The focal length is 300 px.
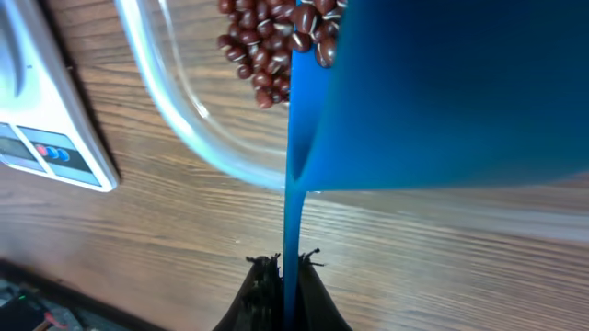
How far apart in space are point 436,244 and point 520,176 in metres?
0.059

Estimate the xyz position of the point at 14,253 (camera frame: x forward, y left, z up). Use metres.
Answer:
(0.512, 0.481, -0.154)

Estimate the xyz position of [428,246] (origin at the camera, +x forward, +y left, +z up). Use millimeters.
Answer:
(178, -82, -50)

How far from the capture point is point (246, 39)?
0.365 feet

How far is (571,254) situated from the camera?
0.485 ft

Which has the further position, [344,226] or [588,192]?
[344,226]

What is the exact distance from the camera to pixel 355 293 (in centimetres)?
22.5

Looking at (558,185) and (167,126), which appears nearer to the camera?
(558,185)

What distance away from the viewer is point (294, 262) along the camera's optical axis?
0.076 m

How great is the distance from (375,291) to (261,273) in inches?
6.55

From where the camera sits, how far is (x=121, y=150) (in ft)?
0.805

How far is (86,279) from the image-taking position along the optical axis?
1.437 ft

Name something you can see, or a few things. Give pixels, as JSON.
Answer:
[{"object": "blue scoop", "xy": [433, 92]}]

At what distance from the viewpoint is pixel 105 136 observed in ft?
0.800

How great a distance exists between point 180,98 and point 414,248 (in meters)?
0.176

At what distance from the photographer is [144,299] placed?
0.391 m

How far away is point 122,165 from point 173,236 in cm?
8.0

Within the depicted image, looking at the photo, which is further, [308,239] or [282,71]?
[308,239]
